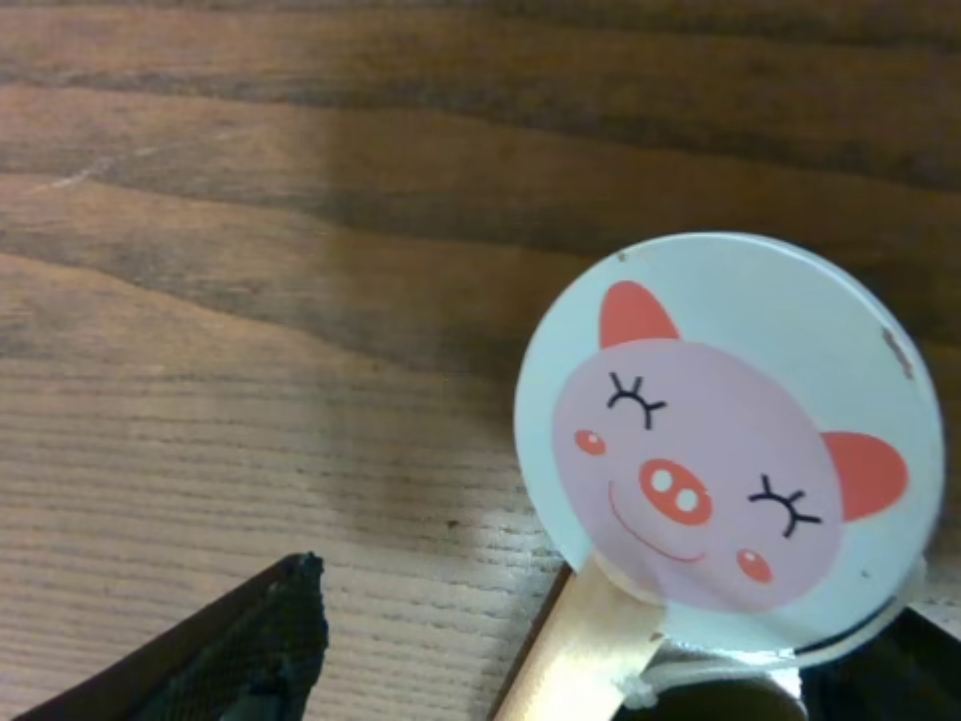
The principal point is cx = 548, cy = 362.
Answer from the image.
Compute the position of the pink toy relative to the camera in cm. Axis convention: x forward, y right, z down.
(7.2, 1.2, 0.7)
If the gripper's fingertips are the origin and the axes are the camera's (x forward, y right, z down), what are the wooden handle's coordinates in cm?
(-1.2, 0.7, 0.2)
